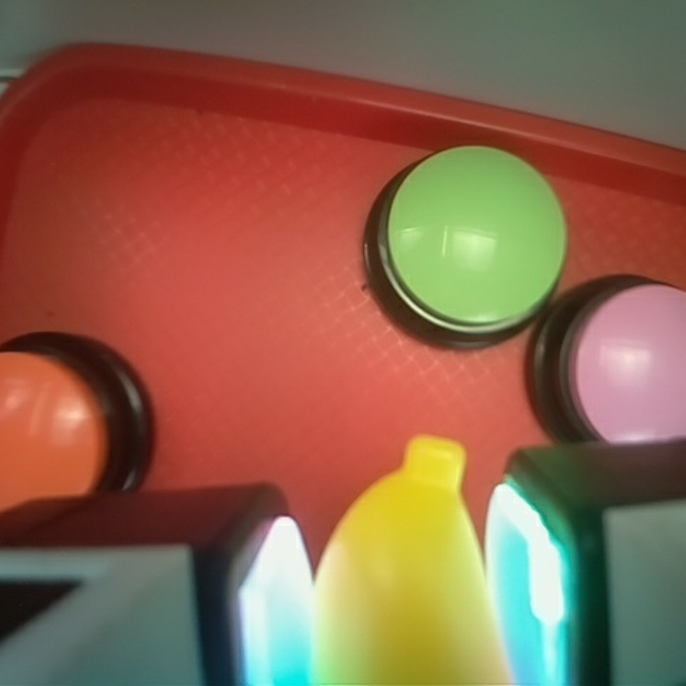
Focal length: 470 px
### How wide is the green button located at (476, 235) where the fingers would close on it?
1. 0.006m
2. 0.068m
3. 0.014m
4. 0.031m
2

